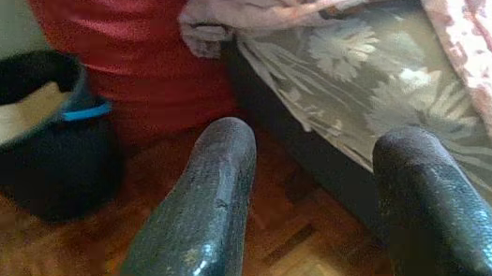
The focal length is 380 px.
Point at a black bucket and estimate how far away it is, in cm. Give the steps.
Pixel: (69, 187)
Opposite edges: (53, 52), (53, 221)
Apparent span = 221 − 52 = 169 px
True span ≈ 36.5 cm
Distance = focal length × true span ÷ apparent span = 380 × 36.5 ÷ 169 = 82.1 cm
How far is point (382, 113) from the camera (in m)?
0.488
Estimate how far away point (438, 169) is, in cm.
7.2
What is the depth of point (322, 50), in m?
0.534
